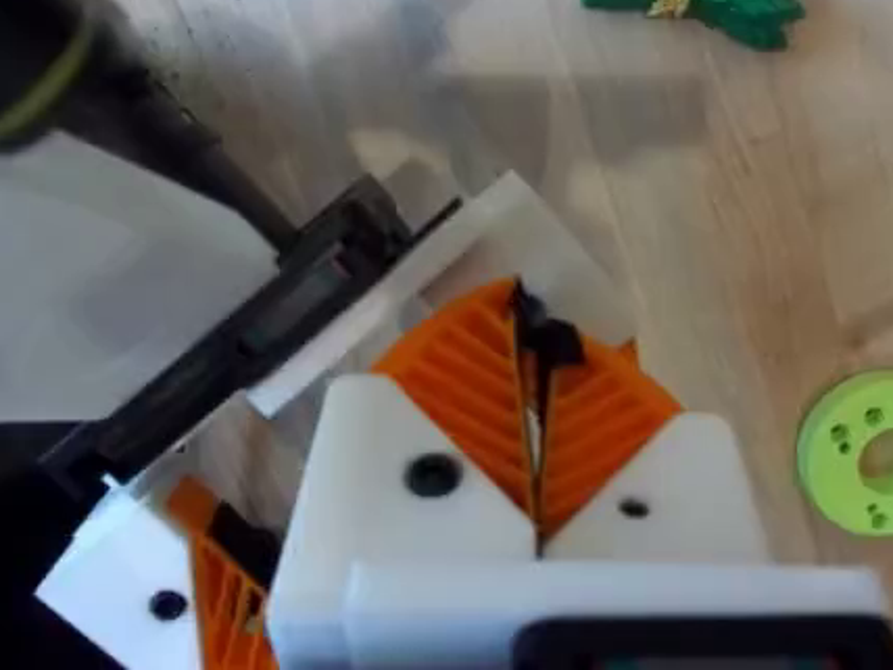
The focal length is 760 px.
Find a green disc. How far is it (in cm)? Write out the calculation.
Pixel: (885, 408)
Edges: (885, 370), (885, 535)
Size in pixels = 535 - 370 = 165 px
True size: about 9.0 cm
Distance from the camera = focal length * true size / size in pixels = 760 * 9.0 / 165 = 41.5 cm
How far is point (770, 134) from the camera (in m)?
0.370
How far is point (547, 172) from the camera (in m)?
0.368
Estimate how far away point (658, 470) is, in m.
0.152
